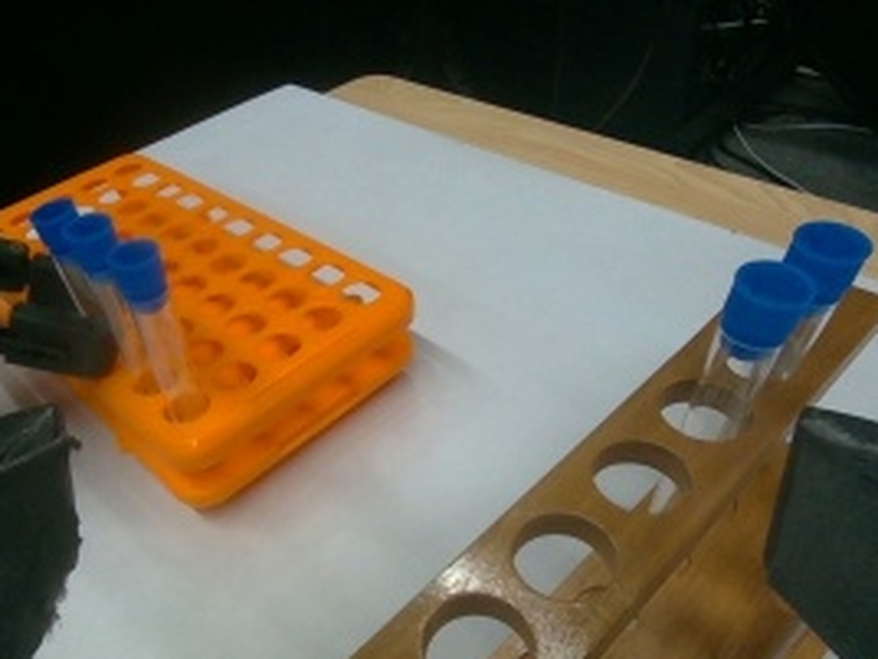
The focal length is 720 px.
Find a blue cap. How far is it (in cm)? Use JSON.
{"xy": [830, 250], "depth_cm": 16.3}
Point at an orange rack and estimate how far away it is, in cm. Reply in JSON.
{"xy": [296, 319], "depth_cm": 29.5}
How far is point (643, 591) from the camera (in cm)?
15.1
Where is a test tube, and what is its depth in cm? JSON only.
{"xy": [135, 263], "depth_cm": 22.2}
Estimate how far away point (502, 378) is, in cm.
32.4
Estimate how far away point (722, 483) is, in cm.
16.7
